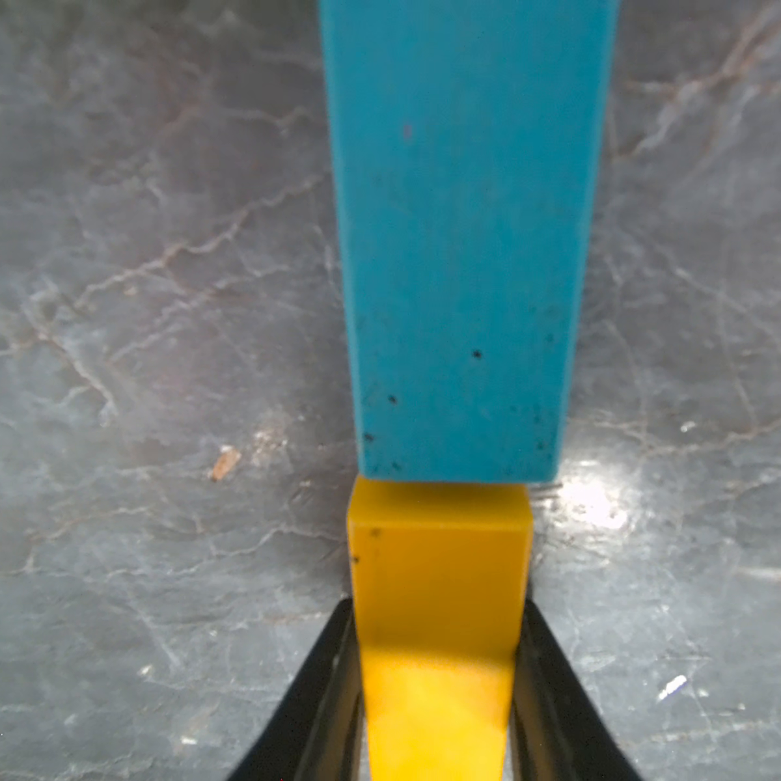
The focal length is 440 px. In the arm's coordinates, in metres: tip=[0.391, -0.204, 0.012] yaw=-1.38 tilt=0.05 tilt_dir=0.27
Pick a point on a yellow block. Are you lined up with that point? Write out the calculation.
Yellow block: pixel (422, 662)
Where the gripper would land: (434, 625)
Offset right in the picture ≈ -0.002 m
Offset up in the picture ≈ 0.004 m
Picture right, in the arm's axes = (cos(yaw), sin(yaw)) = (cos(-1.38), sin(-1.38)) = (0.190, -0.982)
Picture up, in the arm's axes = (-sin(yaw), cos(yaw)) = (0.982, 0.190)
Move = offset right × picture right + offset up × picture up = -0.002 × (0.190, -0.982) + 0.004 × (0.982, 0.190) = (0.004, 0.003) m
New position = tip + move = (0.391, -0.204) + (0.004, 0.003) = (0.395, -0.201) m
Distance to move = √(0.004² + 0.003²) = 0.005 m
Lined up (within 0.02 m)? 0.005 < 0.02, so yes
